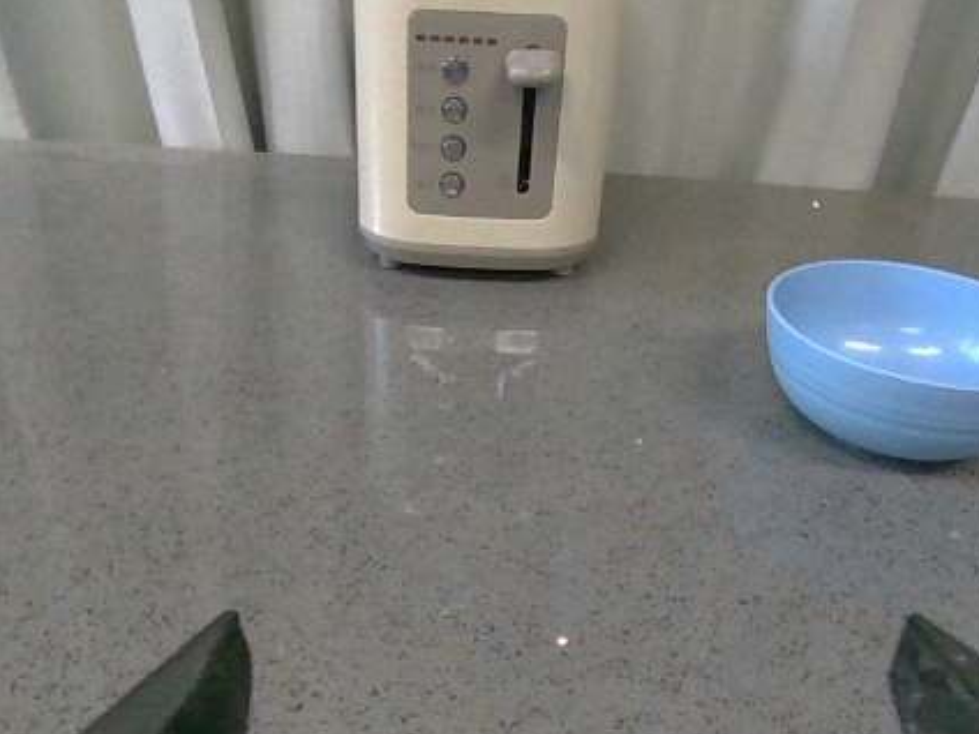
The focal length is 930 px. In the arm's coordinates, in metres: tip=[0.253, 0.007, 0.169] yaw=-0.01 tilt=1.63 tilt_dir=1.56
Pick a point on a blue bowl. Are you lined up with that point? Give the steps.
Blue bowl: pixel (924, 356)
Spot straight below the gripper: below the picture
Error right in the picture ~ 0.227 m
Error up in the picture ~ 0.366 m
Picture right, in the arm's axes = (cos(yaw), sin(yaw)) = (cos(-0.01), sin(-0.01)) = (1.000, -0.010)
Picture up, in the arm's axes = (-sin(yaw), cos(yaw)) = (0.010, 1.000)
Move = error right * picture right + error up * picture up = 0.227 * (1.000, -0.010) + 0.366 * (0.010, 1.000) = (0.231, 0.364) m
Goal = tip + move = (0.253, 0.007) + (0.231, 0.364) = (0.484, 0.371) m
Distance to move = sqrt(0.231**2 + 0.364**2) = 0.431 m
Lined up (within 0.02 m)? 0.431 >= 0.02, so no
